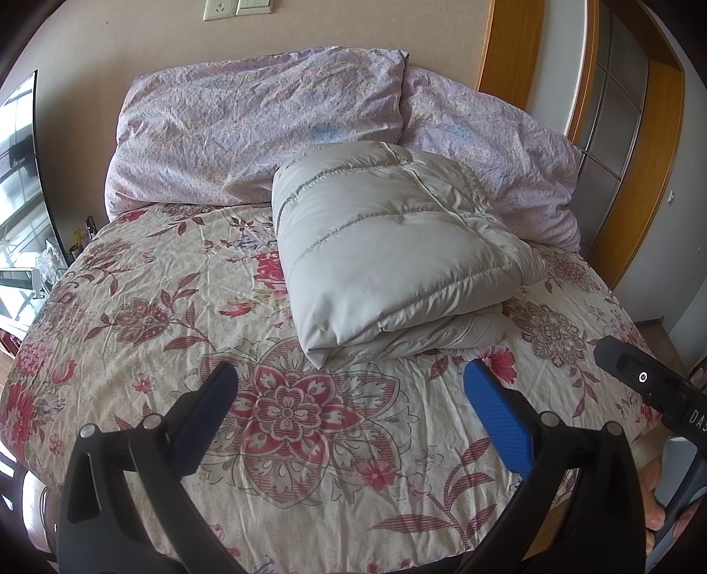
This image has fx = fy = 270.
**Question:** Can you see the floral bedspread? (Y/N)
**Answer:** Y

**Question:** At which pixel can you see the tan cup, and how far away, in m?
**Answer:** can't see any tan cup

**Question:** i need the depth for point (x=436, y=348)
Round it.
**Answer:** ~0.26m

